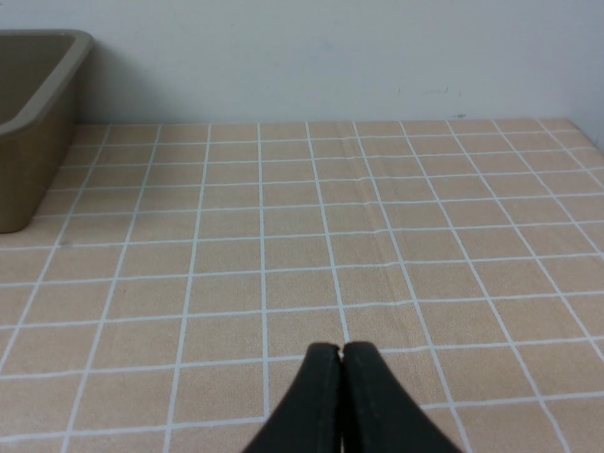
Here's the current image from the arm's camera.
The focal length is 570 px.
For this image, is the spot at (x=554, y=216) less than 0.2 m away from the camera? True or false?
False
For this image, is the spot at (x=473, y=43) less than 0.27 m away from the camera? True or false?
False
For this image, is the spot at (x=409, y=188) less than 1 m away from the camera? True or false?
True
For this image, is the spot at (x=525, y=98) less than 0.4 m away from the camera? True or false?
False
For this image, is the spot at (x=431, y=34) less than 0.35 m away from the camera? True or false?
False
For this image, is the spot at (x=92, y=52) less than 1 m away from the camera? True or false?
True
